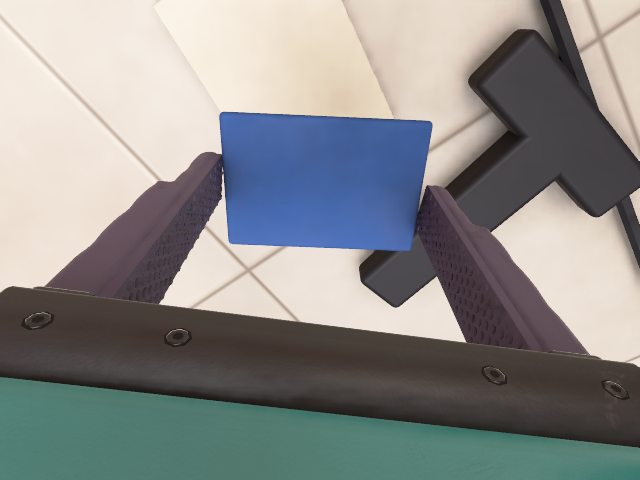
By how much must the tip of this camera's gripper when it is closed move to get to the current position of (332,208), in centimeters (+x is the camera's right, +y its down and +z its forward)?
(0.5, 0.9, -0.1)

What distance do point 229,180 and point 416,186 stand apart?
93 millimetres

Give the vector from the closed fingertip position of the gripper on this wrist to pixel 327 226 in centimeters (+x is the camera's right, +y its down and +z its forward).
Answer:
(0.2, 1.8, 0.4)

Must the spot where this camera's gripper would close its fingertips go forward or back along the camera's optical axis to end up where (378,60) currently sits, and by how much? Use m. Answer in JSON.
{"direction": "forward", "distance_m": 0.094}

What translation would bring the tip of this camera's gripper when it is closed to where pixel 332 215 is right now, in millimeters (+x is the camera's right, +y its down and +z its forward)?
(5, 12, 1)

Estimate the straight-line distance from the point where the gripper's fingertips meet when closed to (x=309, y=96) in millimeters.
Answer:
135

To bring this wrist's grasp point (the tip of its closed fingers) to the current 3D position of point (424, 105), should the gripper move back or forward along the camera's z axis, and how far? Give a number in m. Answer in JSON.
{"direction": "forward", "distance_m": 0.109}

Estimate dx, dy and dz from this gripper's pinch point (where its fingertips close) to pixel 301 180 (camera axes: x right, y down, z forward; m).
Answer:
(-0.011, -0.004, -0.008)

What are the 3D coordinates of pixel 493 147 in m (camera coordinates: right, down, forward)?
(0.139, -0.074, 0.321)

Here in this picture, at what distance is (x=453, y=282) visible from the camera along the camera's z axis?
154mm

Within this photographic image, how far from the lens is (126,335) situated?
0.070 metres

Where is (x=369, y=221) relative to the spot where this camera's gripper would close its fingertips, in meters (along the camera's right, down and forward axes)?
(0.024, 0.015, 0.003)

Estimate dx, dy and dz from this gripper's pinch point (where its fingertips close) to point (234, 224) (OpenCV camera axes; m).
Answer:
(-0.046, 0.017, 0.004)

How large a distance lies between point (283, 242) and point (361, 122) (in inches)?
2.93

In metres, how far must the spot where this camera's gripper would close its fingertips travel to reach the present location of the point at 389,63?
0.152

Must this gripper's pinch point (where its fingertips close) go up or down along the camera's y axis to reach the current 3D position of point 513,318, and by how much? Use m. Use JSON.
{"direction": "down", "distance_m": 0.047}

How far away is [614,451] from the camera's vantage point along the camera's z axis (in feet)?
0.209

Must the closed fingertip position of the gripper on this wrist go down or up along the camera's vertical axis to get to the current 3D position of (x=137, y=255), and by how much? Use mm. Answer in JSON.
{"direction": "down", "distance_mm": 29}

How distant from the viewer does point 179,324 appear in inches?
2.92

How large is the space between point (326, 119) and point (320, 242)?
6.5 centimetres
